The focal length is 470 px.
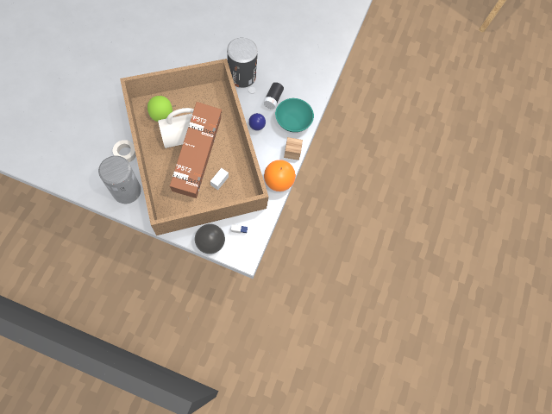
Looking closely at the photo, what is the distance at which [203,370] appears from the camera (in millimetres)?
1527

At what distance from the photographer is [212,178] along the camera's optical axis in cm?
108.3

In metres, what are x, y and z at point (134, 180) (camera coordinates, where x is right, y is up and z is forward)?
(-0.309, 0.057, 1.014)

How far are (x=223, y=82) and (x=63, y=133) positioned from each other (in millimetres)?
414

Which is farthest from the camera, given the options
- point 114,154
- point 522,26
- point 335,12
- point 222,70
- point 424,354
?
point 522,26

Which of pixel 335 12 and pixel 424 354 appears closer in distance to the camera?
pixel 335 12

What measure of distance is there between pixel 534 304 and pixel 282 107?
122.0cm

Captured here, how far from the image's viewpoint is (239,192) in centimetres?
110.3

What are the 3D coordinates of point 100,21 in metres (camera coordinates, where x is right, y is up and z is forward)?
(-0.472, 0.497, 1.250)

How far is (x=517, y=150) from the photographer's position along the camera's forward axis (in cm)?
192.0

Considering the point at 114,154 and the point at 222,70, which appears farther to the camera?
the point at 222,70

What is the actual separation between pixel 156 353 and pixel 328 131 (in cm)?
105.2

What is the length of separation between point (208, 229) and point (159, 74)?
1.341 feet

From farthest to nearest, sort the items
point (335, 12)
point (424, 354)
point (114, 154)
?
point (424, 354), point (335, 12), point (114, 154)

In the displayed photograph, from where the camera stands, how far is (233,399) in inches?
59.15

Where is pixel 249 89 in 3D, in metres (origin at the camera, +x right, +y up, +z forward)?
(-0.068, 0.306, 1.209)

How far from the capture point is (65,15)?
1248mm

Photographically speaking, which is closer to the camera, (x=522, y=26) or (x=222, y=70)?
(x=222, y=70)

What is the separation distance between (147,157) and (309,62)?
500 mm

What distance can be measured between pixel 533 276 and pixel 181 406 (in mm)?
1548

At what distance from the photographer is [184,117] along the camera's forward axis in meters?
1.090

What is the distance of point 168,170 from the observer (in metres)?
1.110

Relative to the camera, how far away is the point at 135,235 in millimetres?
1668
